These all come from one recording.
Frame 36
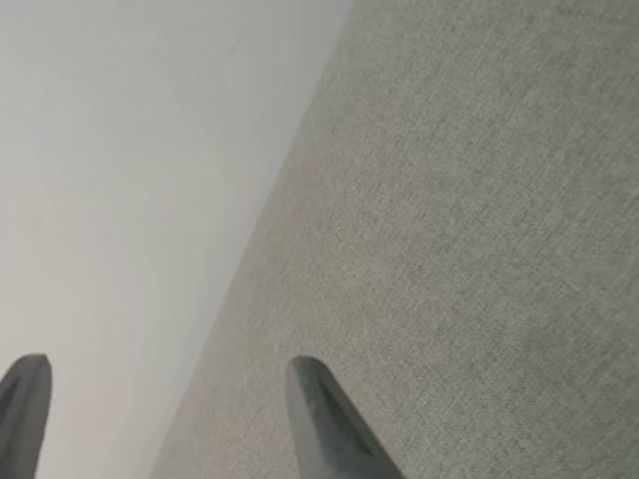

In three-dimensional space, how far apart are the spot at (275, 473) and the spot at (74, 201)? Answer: 36.6 centimeters
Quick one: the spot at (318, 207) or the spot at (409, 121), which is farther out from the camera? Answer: The spot at (318, 207)
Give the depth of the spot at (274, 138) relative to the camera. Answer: 57.3 centimeters
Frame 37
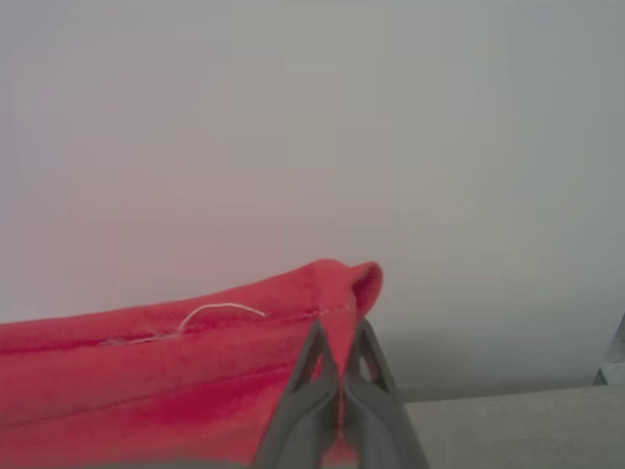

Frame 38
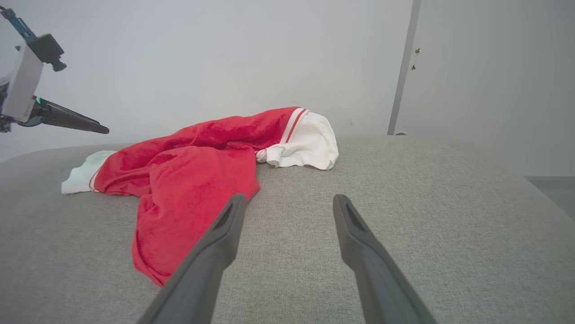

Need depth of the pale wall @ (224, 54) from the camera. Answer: 52.0 centimeters
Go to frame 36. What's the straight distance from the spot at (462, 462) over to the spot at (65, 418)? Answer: 59.6 centimeters
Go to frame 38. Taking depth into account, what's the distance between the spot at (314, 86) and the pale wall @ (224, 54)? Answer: 22.6 centimeters
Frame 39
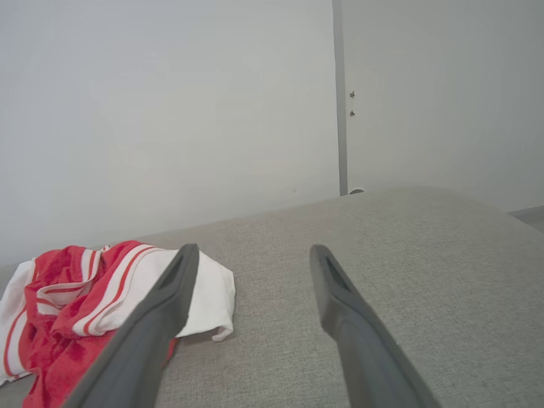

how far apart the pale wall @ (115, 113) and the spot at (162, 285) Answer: 51.1 centimeters
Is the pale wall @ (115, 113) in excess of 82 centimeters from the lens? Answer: Nope
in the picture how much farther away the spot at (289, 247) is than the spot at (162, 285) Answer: 25.1 centimeters
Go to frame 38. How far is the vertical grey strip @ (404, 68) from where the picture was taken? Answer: 52.3 centimeters
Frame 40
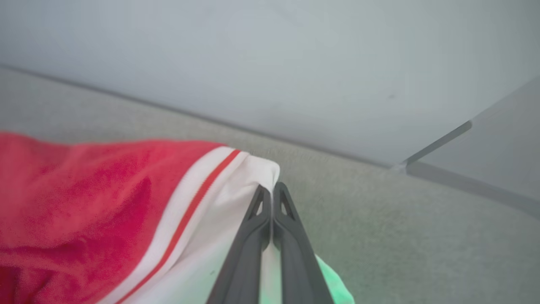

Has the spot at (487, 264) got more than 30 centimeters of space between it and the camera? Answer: Nope
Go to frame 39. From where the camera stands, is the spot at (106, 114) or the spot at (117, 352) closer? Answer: The spot at (117, 352)
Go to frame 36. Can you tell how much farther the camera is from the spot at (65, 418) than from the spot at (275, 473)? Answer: 37.7 centimeters
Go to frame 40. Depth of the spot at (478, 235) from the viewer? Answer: 19.4 centimeters
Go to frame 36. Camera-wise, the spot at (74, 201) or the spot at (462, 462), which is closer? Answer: The spot at (462, 462)
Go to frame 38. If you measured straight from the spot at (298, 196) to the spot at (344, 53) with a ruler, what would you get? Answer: 38.3 centimeters
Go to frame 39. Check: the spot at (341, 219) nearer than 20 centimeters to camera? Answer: Nope
